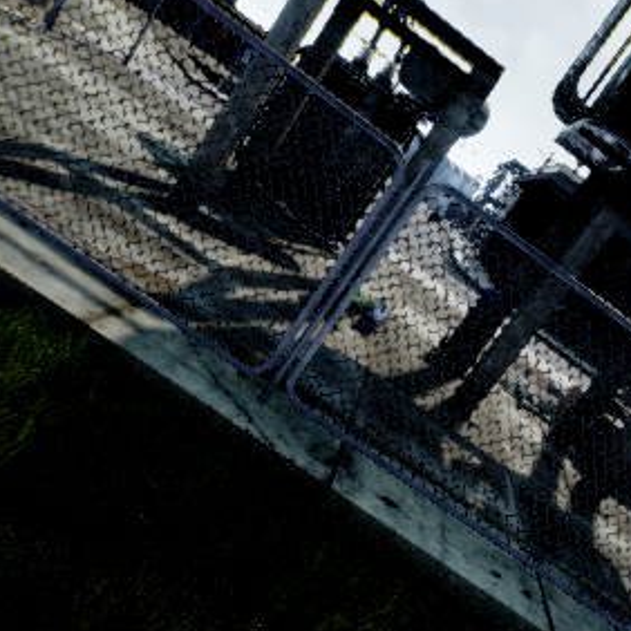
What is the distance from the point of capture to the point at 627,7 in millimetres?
8584

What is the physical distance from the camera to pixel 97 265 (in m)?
5.65

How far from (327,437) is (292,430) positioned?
42 cm

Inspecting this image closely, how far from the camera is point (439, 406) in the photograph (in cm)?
881

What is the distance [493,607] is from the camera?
500 cm

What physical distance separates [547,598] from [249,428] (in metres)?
2.84

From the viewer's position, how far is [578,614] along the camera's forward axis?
18.4 ft

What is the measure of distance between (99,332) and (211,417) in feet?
3.29

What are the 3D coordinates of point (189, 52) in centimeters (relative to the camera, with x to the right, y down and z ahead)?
(-489, -1065, 3175)

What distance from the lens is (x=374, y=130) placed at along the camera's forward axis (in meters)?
5.14

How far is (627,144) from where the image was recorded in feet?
26.6

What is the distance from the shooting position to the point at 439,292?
19.2 m

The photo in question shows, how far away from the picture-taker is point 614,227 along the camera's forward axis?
8418mm

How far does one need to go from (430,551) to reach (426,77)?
28.8 feet

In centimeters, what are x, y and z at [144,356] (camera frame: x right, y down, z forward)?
(-114, 32, 518)

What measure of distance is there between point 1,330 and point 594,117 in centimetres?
739

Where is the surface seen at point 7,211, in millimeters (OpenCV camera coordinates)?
(-2191, -720, 5705)

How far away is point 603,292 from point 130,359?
32.6 m
